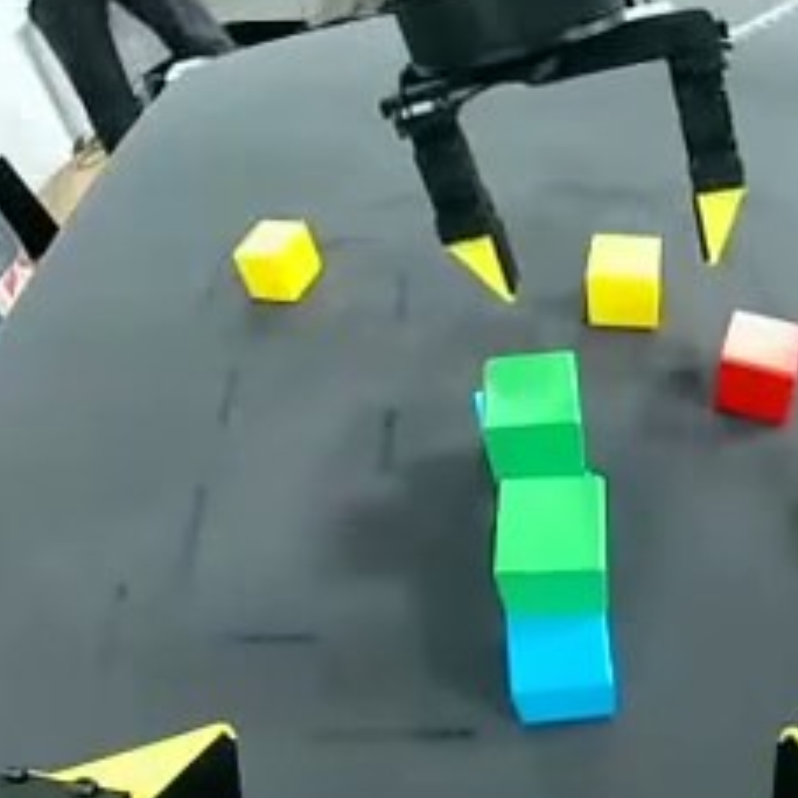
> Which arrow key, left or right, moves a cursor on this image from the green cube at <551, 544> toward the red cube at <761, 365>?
Right.
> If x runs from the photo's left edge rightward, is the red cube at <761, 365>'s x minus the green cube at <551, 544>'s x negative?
No.
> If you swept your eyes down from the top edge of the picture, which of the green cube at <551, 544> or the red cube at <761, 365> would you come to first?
The red cube.
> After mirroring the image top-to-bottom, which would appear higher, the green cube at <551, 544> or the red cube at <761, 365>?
The green cube.
